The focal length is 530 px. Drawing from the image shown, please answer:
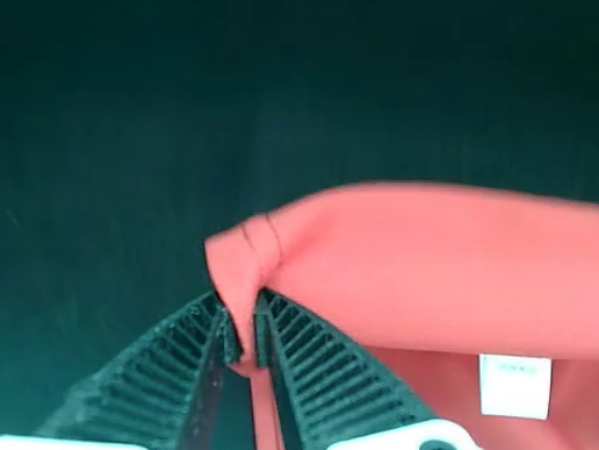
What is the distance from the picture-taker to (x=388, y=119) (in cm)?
18.3

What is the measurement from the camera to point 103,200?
18.2 centimetres

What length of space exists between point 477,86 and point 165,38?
11.4cm

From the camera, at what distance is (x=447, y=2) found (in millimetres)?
191

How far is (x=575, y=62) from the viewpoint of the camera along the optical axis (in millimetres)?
184

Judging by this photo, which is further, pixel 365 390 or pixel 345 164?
pixel 345 164

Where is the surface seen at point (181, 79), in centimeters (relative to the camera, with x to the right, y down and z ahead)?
(-4.3, -5.3, 18.9)

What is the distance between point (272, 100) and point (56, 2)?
0.094 m

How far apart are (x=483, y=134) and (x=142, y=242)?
122 millimetres

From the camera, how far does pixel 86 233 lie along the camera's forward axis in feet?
0.591

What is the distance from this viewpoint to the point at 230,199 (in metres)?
0.180

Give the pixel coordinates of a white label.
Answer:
[514, 384]

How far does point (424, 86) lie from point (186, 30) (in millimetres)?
90

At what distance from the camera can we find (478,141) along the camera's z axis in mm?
180

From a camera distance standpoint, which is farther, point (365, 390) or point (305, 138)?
point (305, 138)

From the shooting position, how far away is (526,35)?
0.614 ft

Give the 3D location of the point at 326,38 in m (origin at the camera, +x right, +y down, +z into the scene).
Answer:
(0.010, -0.068, 0.190)
